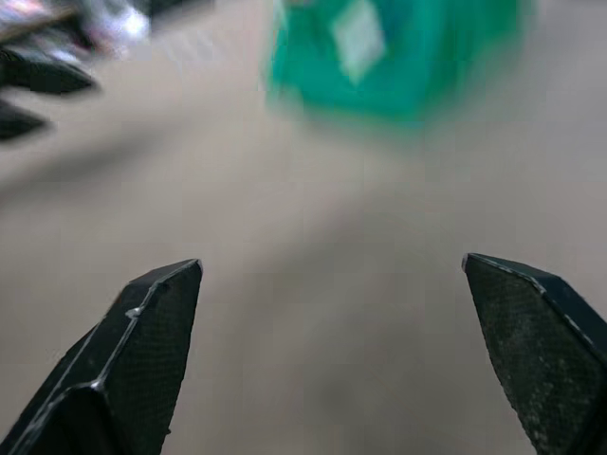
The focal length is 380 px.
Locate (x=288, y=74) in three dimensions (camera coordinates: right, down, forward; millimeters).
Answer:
(-7, -102, 248)

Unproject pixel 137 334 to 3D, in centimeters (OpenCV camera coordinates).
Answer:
(-2.8, 1.8, 6.5)

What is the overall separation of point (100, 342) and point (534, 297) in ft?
0.26

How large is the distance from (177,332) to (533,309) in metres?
0.07

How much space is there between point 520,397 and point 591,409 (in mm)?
17

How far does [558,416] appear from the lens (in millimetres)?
64

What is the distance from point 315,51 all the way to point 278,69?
0.03 meters

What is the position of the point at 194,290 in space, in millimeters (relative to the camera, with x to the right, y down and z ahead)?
(-26, 16, 94)

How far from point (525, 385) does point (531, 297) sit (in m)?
0.02

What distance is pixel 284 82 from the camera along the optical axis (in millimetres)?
250

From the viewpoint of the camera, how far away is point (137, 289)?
0.07 meters

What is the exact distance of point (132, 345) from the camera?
0.06m

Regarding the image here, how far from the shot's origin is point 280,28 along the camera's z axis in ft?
0.78

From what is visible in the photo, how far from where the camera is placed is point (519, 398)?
75 millimetres

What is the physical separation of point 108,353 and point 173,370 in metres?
0.02

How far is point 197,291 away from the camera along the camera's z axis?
96 millimetres

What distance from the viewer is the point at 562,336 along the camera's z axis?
0.06 metres

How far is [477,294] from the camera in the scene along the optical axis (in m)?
0.09
